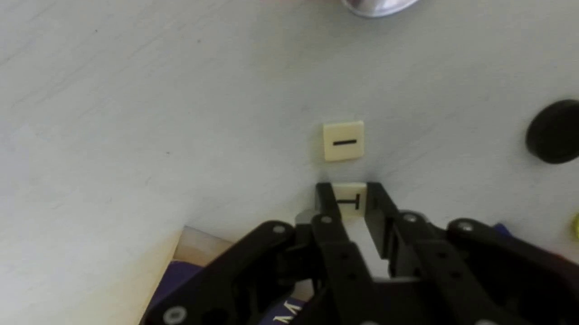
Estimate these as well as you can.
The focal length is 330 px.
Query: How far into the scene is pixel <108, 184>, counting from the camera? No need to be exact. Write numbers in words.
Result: one hundred sixty millimetres
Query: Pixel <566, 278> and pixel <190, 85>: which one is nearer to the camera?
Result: pixel <566, 278>
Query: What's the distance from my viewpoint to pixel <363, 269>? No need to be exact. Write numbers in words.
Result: ninety-two millimetres
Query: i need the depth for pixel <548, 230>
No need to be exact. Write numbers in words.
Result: one hundred ninety-three millimetres
